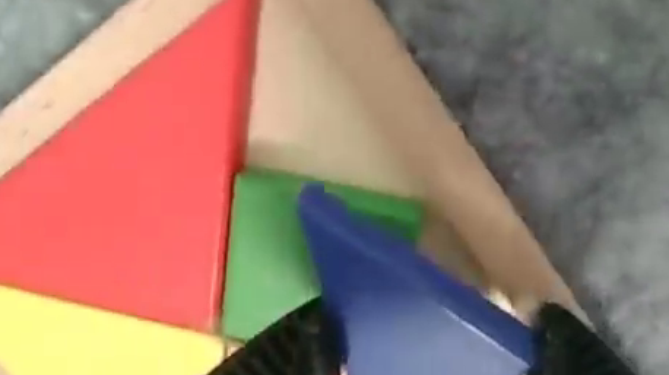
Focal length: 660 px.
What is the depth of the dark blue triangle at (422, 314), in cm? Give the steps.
Physical size ≈ 2.9 cm
Edge pixels: (334, 343), (482, 295)
Size in the image = sqrt((482 - 334)^2 + (343 - 295)^2) = 156 px
Depth = focal length * physical size / size in the image = 660 * 2.9 / 156 = 12.3 cm
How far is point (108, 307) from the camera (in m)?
0.146
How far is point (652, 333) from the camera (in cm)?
13.2
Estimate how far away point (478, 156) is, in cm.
12.2
